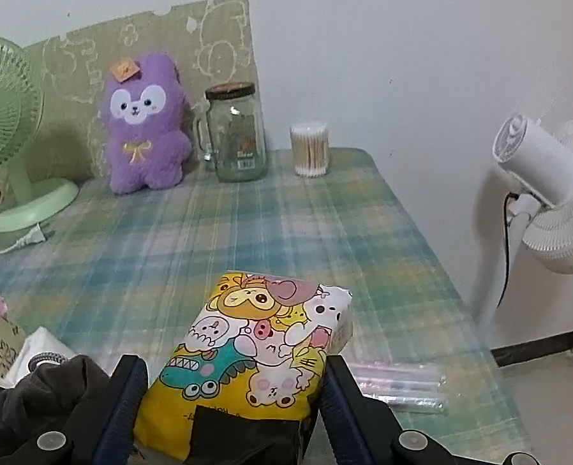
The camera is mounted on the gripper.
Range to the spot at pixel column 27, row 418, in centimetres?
about 9.6 centimetres
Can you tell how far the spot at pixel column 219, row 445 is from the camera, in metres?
about 0.088 metres
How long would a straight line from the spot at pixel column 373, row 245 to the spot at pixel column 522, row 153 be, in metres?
about 0.326 metres
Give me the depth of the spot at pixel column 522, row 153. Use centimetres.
about 52.0 centimetres
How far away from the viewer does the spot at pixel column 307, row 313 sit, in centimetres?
about 12.3 centimetres
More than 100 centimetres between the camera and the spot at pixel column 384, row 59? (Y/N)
N
